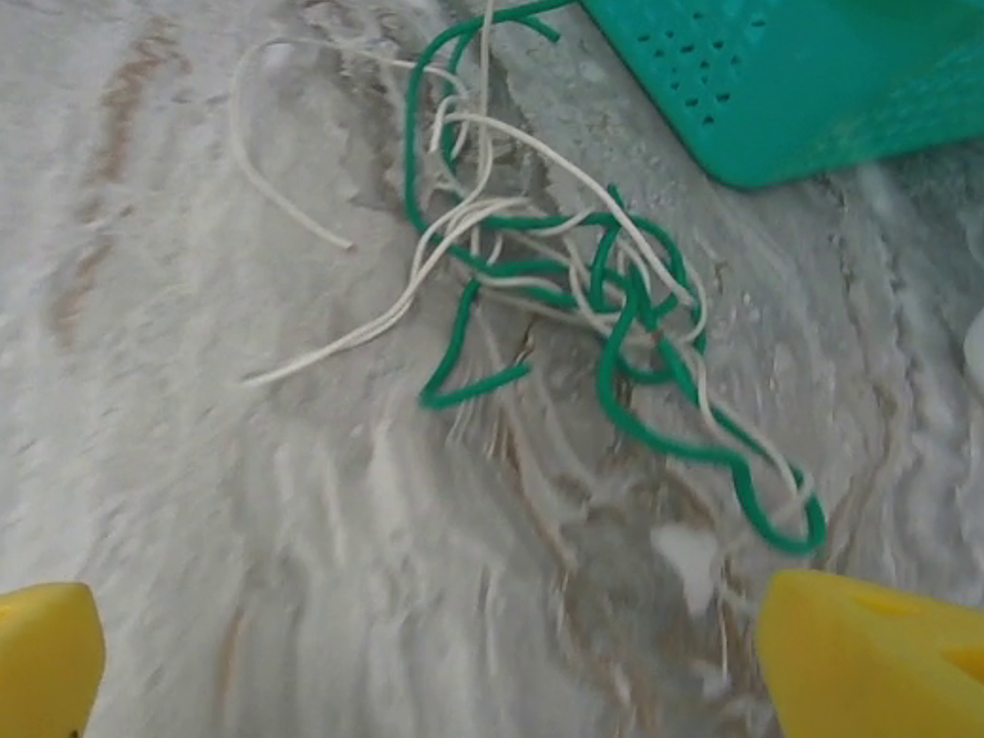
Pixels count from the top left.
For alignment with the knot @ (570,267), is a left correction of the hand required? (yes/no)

No

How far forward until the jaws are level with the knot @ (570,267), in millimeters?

In the gripper's forward direction, the gap from the tips to the knot @ (570,267) measures 142 millimeters.

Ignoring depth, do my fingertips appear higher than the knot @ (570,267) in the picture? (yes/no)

No.

